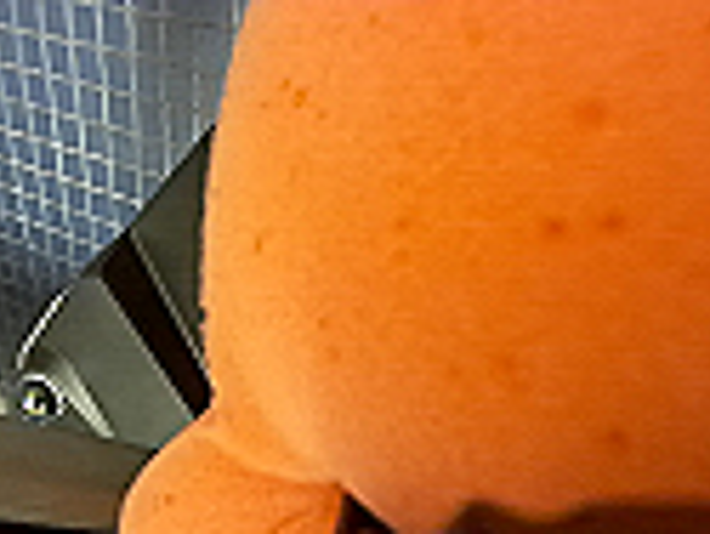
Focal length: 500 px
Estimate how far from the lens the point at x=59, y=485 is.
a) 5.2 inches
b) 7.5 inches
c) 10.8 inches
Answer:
b
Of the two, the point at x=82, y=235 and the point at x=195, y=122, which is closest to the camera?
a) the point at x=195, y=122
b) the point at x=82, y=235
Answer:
a
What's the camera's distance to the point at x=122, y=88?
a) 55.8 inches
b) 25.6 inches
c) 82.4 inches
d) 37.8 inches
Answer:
b
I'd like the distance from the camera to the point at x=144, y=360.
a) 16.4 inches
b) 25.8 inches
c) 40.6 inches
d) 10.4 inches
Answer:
a
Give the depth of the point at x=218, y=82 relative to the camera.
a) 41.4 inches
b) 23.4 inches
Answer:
b
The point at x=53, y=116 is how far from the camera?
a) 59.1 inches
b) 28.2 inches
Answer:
b
